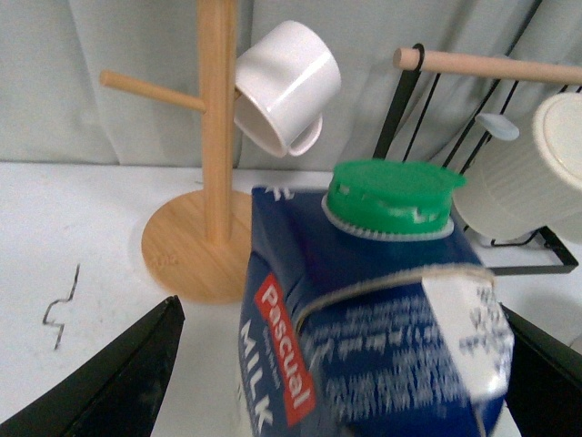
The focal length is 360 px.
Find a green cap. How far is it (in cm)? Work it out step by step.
Position in the image: (375, 195)
Opposite edges: (328, 193), (451, 200)
Apparent size = sqrt((451 - 328)**2 + (200 - 193)**2) = 123 px
Actual size ~ 2.9 cm
Distance = focal length * actual size / apparent size = 360 * 2.9 / 123 = 8.5 cm
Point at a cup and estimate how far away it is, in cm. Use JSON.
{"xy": [287, 75], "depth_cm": 22.9}
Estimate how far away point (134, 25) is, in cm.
25.3
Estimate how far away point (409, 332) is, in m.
0.064
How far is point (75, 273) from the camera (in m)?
0.285
